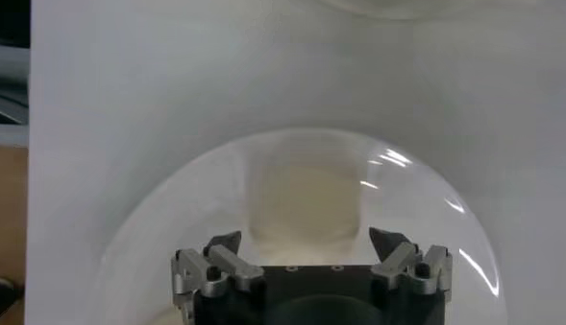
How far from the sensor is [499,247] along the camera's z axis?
0.263m

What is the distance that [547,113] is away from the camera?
26.0cm

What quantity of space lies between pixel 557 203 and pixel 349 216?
7.40 inches

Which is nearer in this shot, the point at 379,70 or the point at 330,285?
the point at 330,285

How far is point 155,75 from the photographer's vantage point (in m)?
0.240

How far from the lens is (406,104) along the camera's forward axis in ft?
0.828

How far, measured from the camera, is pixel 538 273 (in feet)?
0.874

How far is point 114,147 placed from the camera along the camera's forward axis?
9.45 inches

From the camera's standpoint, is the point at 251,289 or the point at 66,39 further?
the point at 66,39

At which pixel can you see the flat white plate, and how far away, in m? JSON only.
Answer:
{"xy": [157, 212], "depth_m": 0.221}

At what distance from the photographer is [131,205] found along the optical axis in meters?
0.243

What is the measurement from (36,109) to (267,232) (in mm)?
192

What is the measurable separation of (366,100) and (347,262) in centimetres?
13.0

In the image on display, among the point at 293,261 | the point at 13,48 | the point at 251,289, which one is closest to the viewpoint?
the point at 251,289

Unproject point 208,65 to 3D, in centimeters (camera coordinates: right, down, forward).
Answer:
(-5.7, -7.3, 24.2)

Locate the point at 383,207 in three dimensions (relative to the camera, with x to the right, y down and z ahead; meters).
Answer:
(0.078, 0.035, 0.243)

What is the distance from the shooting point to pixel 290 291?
0.145 meters

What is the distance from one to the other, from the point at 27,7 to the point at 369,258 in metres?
0.798
